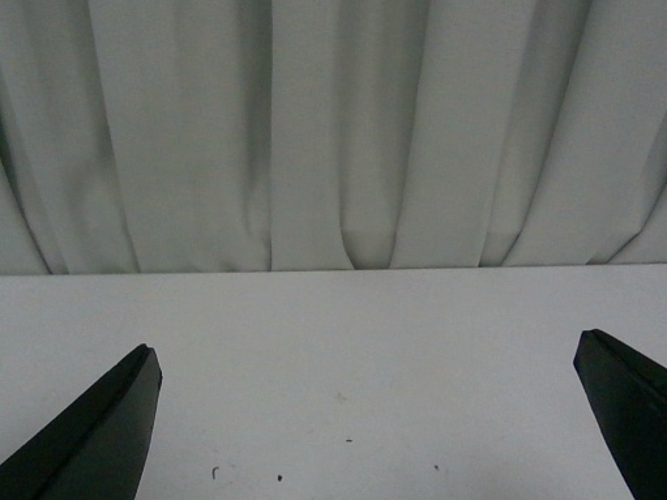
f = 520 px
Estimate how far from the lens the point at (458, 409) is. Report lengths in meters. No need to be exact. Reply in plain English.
The camera sees the point at (458, 409) at a depth of 0.43m.

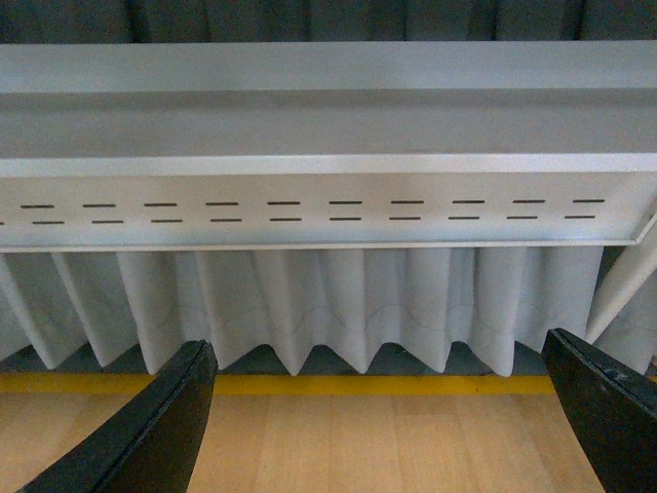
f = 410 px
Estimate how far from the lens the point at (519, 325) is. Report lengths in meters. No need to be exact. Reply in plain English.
The camera sees the point at (519, 325) at a depth of 0.70m.

